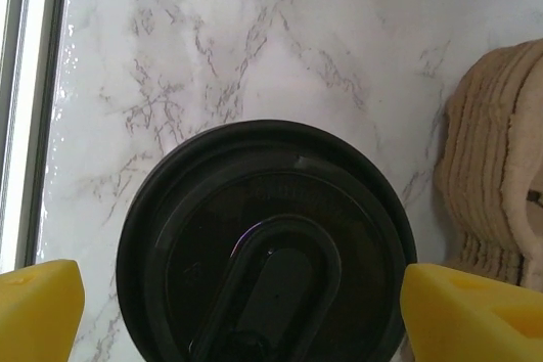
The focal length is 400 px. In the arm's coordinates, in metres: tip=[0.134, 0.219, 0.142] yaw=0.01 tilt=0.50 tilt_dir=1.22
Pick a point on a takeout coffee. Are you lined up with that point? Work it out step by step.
Takeout coffee: pixel (266, 245)
Where the gripper would land: (234, 265)
Gap right in the picture ≈ 0.008 m
Gap up in the picture ≈ 0.004 m
Picture right, in the arm's axes = (cos(yaw), sin(yaw)) = (cos(0.01), sin(0.01)) = (1.000, 0.010)
Picture up, in the arm's axes = (-sin(yaw), cos(yaw)) = (-0.010, 1.000)
Move = gap right × picture right + gap up × picture up = 0.008 × (1.000, 0.010) + 0.004 × (-0.010, 1.000) = (0.008, 0.004) m
Goal = tip + move = (0.134, 0.219) + (0.008, 0.004) = (0.142, 0.223) m
Distance to move = √(0.008² + 0.004²) = 0.009 m
Lined up (within 0.02 m)? 0.009 < 0.02, so yes
